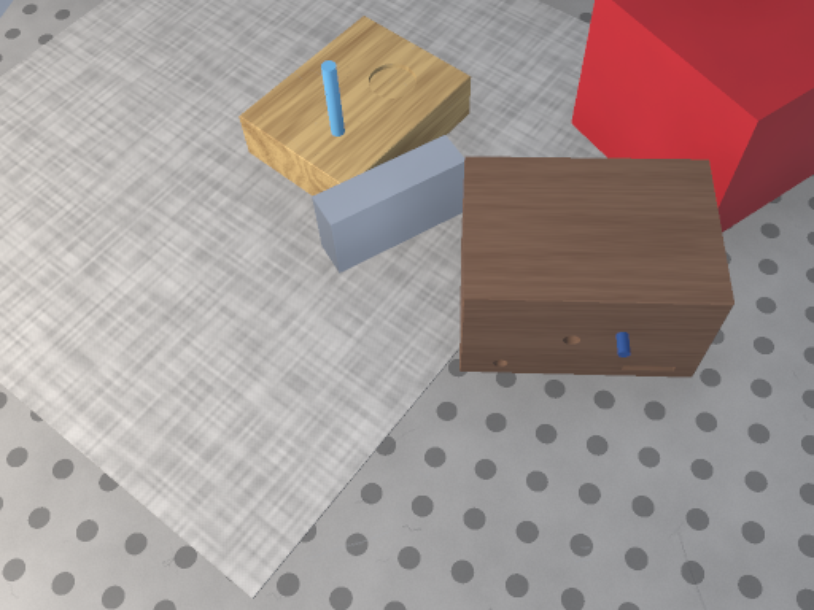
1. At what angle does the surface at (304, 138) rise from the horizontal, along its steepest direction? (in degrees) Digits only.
0
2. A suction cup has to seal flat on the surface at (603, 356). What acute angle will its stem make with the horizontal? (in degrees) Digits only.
0
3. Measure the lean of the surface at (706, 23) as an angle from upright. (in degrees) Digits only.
90
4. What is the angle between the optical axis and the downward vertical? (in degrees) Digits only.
31
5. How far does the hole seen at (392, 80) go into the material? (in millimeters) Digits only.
3
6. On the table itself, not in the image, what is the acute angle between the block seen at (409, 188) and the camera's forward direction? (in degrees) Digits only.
63
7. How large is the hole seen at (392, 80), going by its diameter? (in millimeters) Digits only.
27
